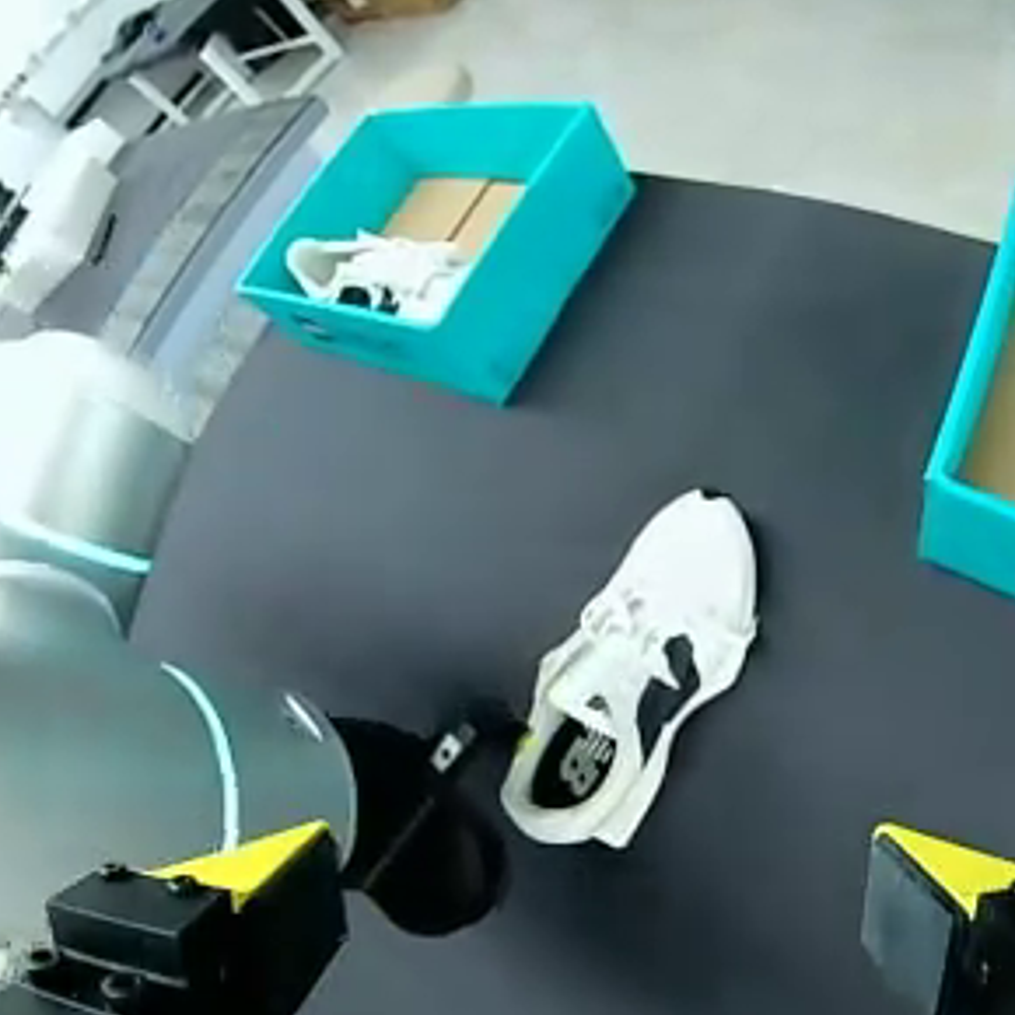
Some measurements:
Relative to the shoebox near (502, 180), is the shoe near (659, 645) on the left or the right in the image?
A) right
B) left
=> A) right
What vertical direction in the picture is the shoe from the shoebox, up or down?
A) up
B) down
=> B) down
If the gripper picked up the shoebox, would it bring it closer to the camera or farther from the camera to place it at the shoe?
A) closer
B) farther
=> A) closer
